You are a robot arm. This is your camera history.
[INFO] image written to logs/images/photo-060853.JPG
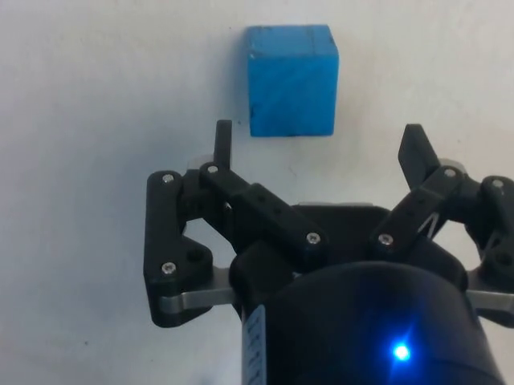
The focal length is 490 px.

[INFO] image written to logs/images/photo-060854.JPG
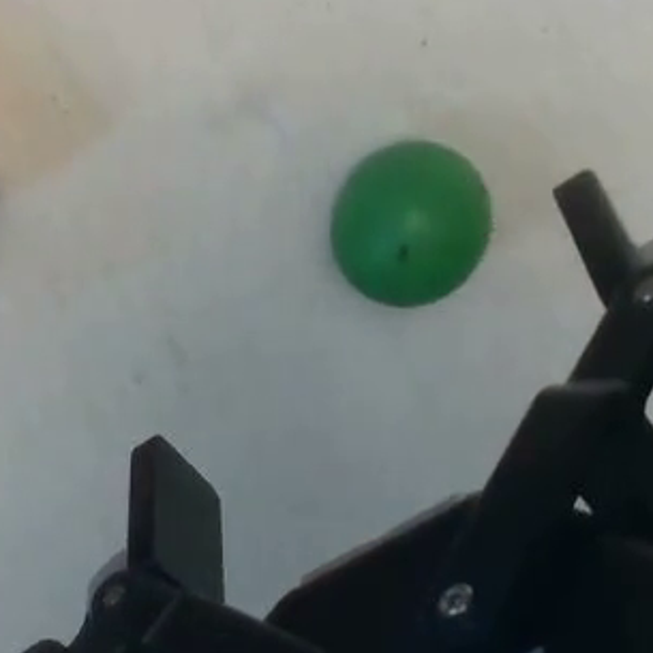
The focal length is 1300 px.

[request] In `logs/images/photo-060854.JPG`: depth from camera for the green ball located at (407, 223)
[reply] Estimated at 0.341 meters.
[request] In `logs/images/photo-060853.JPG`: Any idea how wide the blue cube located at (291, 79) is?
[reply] 0.048 meters, roughly.
